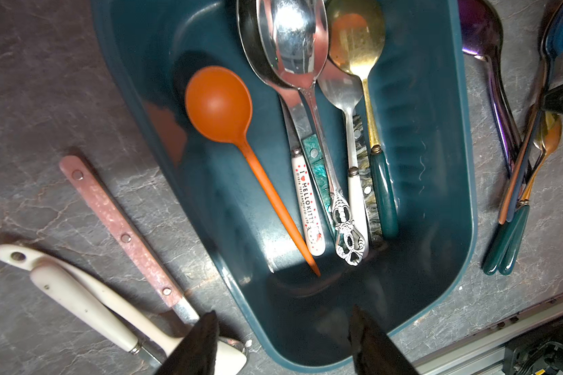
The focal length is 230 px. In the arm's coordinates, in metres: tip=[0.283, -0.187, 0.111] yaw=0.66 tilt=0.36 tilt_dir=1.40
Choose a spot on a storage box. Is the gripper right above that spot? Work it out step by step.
Storage box: pixel (430, 132)
Where the gripper would land: (253, 232)
Offset right in the image ≈ 0.118 m
Offset up in the image ≈ 0.073 m
Image right, in the arm's axes = (cos(yaw), sin(yaw)) = (cos(0.66), sin(0.66)) = (0.790, 0.613)
Image up, in the arm's axes = (-sin(yaw), cos(yaw)) = (-0.613, 0.790)
Move = offset right * image right + offset up * image up = 0.118 * (0.790, 0.613) + 0.073 * (-0.613, 0.790) = (0.048, 0.130) m
Goal = tip + move = (0.283, -0.187) + (0.048, 0.130) = (0.331, -0.057) m
Length of the move = sqrt(0.048^2 + 0.130^2) = 0.139 m
Lined up (within 0.02 m)? 0.139 >= 0.02, so no
